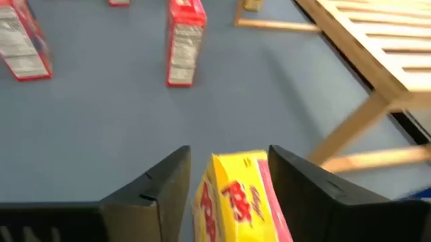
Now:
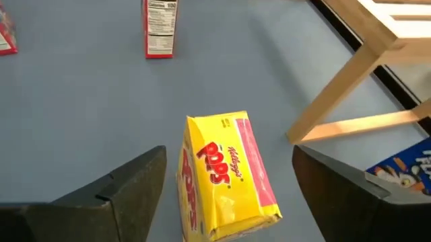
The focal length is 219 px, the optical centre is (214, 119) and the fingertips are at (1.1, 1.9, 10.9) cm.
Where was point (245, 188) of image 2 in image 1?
[265, 228]
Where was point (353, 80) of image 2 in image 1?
[366, 122]
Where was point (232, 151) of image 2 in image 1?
[253, 190]
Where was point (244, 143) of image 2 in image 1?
[265, 183]
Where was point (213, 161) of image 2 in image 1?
[236, 200]
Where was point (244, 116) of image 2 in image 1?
[264, 157]
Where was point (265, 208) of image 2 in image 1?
out of view
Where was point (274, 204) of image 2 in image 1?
out of view
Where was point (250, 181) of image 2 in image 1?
[270, 220]
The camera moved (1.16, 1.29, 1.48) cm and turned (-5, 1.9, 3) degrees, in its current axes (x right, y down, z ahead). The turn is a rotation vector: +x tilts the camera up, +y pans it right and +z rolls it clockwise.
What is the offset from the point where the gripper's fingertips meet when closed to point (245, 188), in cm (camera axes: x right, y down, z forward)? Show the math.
In image 1: (265, 228)
Lens distortion: small, but the point shifts too little to triangulate reliably
Depth ≈ 11.3 cm
Right of the camera = (x − centre x) × depth ÷ focal length = (245 − 214) × 11.3 ÷ 219 = 1.6 cm
Down from the camera = (y − centre y) × depth ÷ focal length = (188 − 119) × 11.3 ÷ 219 = 3.6 cm
From the fingertips = (right, down, depth) − fingertips = (1.6, 3.6, 11.3) − (1.1, 1.9, 10.9) = (0.5, 1.7, 0.4) cm
Would the fingertips close on that exact spot? maybe
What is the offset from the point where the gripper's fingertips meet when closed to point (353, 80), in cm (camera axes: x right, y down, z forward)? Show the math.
In image 1: (366, 122)
Lens distortion: small, but the point shifts too little to triangulate reliably
Depth ≈ 19.4 cm
Right of the camera ≈ 12.5 cm
Down from the camera ≈ -3.5 cm
From the fingertips = (right, down, depth) − fingertips = (12.5, -3.5, 19.4) − (1.1, 1.9, 10.9) = (11.4, -5.4, 8.5) cm
Would the fingertips close on that exact spot? no
